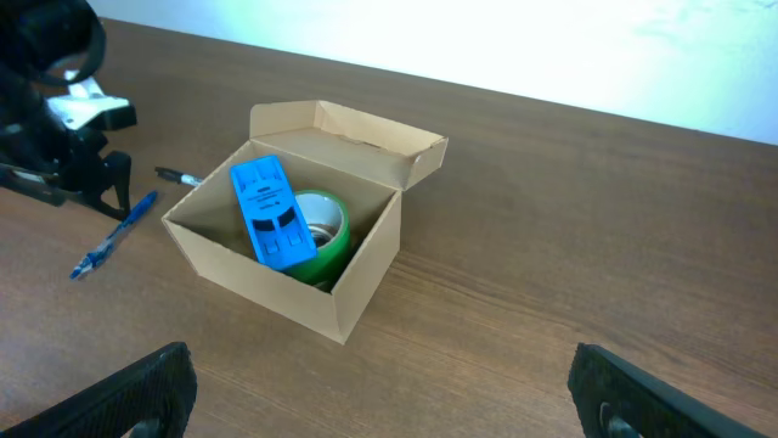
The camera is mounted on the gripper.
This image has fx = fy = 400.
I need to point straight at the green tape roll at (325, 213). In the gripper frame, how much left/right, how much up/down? In gripper coordinates, pointing the fingers straight at the green tape roll at (325, 213) calls for a shift of 68 millimetres to the left and 104 millimetres down.
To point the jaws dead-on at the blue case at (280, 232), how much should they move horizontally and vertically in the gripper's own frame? In gripper coordinates, pointing the fingers straight at the blue case at (280, 232) calls for a shift of 102 millimetres to the left and 98 millimetres down.
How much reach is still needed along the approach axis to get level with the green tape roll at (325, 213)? Approximately 321 millimetres.
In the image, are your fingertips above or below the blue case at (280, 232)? The fingertips appear below the blue case at (280, 232) in the image.
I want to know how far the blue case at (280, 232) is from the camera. The camera is 375 millimetres from the blue case at (280, 232).
